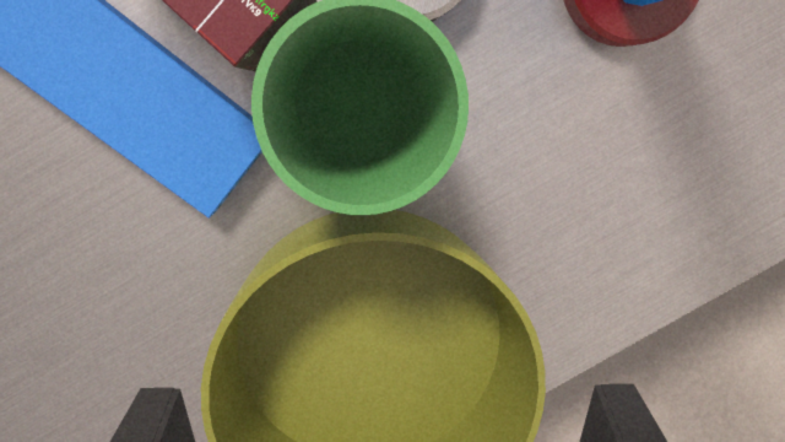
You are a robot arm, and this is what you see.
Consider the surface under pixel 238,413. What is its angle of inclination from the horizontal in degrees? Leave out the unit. 88
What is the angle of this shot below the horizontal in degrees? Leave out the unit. 76
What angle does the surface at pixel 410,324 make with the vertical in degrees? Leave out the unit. 90
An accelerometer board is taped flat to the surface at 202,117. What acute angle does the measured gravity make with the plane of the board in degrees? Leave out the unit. 90
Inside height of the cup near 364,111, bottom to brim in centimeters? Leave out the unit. 13.3
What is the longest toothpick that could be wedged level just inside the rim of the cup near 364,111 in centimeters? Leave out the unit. 8.4
